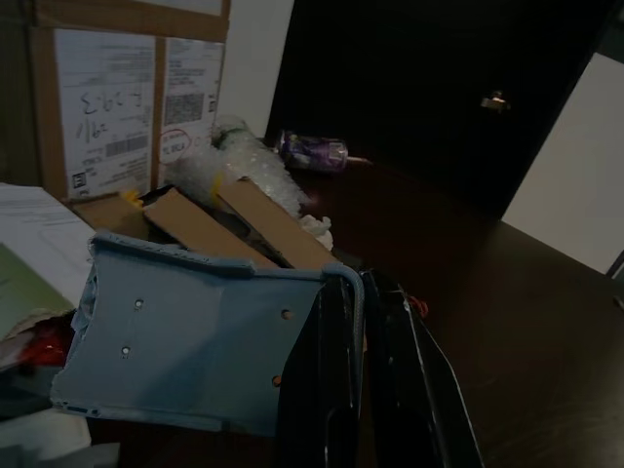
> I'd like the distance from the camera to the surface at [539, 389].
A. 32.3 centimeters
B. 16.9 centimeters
A. 32.3 centimeters
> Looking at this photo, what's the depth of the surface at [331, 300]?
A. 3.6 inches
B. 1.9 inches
A. 3.6 inches
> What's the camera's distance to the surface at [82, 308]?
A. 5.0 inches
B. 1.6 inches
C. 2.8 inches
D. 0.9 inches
A. 5.0 inches
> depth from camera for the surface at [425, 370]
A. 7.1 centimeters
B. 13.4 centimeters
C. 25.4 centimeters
A. 7.1 centimeters
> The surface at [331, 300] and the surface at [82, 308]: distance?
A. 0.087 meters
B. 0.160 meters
A. 0.087 meters
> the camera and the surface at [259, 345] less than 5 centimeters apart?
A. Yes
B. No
B. No
